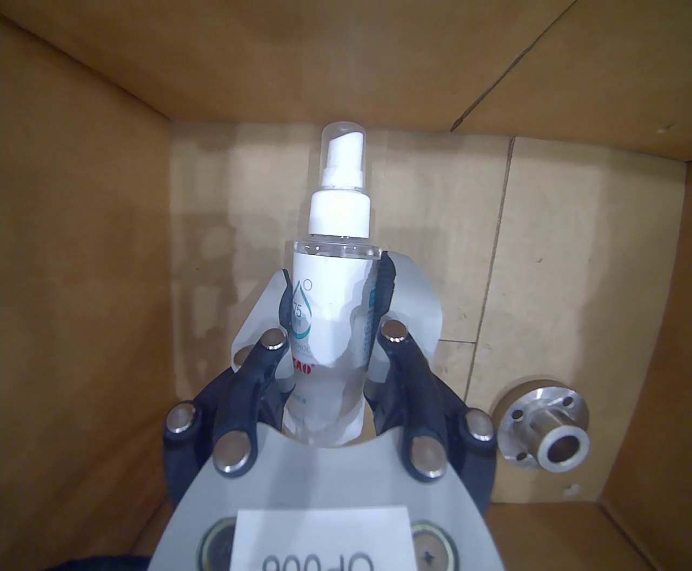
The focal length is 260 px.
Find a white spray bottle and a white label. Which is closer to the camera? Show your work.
White spray bottle: pixel (335, 264), depth ≈ 10.1 cm
White label: pixel (368, 538), depth ≈ 4.4 cm
Comparison: 4.4 < 10.1
Closer: white label
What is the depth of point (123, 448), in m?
0.119
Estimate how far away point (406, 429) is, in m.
0.061
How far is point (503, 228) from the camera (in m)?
0.131
